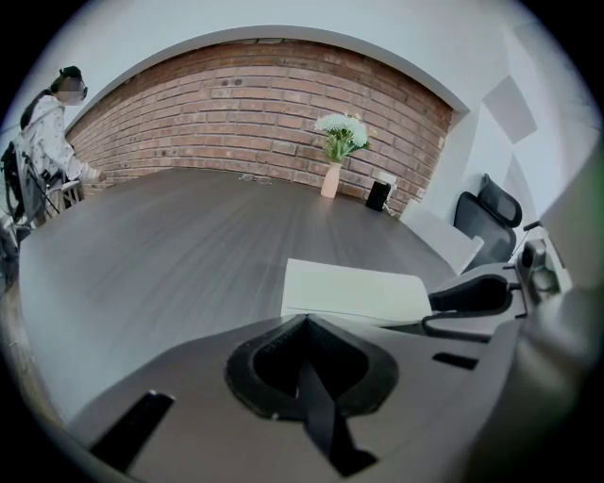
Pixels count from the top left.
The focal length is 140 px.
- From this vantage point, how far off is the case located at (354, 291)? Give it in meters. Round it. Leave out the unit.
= 0.12
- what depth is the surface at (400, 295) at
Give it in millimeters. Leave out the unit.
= 127
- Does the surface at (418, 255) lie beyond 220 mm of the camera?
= Yes.
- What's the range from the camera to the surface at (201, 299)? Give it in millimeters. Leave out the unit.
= 110
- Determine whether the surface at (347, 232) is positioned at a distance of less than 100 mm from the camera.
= No.
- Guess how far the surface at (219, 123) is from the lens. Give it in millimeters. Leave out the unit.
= 497
